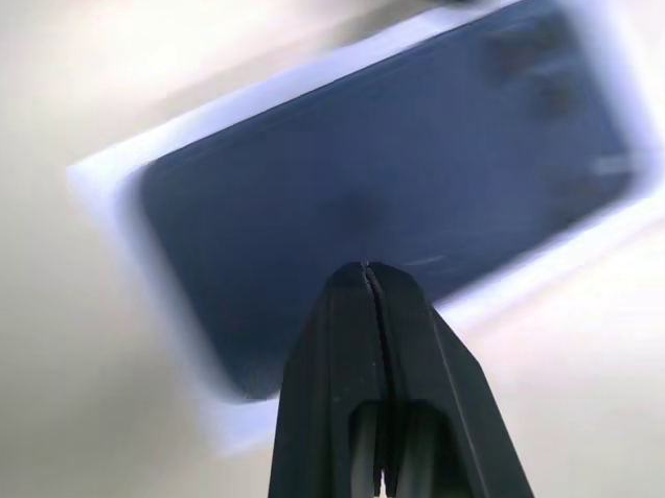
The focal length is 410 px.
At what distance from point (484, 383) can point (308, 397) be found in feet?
0.090

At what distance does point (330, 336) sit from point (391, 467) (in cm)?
2.2

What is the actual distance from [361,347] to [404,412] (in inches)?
0.45

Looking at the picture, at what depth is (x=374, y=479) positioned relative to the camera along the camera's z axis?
0.062 meters

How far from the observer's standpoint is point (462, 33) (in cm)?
11.2

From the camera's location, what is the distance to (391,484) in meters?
0.065

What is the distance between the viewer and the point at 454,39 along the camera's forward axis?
0.365ft

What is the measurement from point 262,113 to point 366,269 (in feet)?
0.160

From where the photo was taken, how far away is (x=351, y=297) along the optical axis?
7.4 cm

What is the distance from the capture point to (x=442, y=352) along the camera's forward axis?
0.217 ft

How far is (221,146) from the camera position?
9.8cm

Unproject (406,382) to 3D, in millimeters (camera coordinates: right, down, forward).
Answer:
(11, 20, 61)

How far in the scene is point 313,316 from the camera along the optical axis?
73 mm

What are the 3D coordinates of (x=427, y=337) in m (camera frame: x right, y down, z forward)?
(0.015, 0.015, 0.068)
